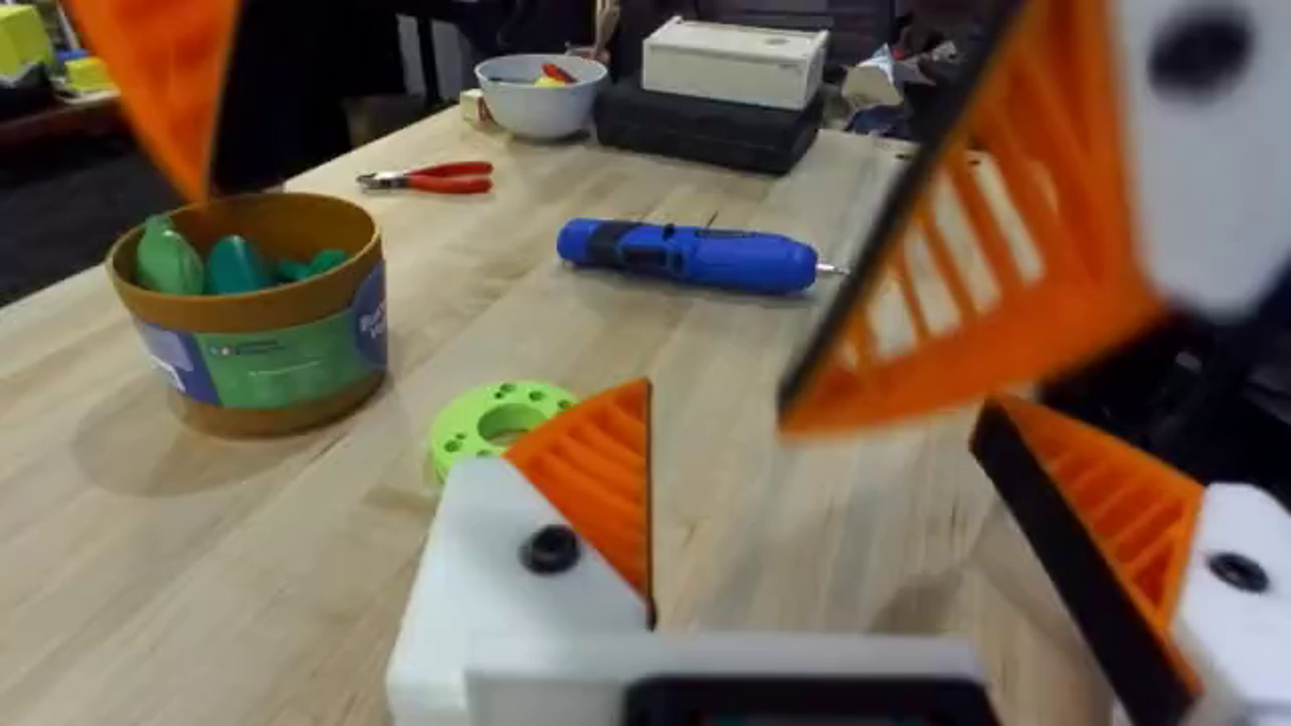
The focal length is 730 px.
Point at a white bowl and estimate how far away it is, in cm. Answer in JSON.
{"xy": [539, 111], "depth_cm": 82.0}
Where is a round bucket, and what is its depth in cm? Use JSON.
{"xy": [267, 353], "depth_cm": 38.5}
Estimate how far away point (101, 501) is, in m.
0.381
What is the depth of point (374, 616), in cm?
33.0
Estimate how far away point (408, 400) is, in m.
0.458
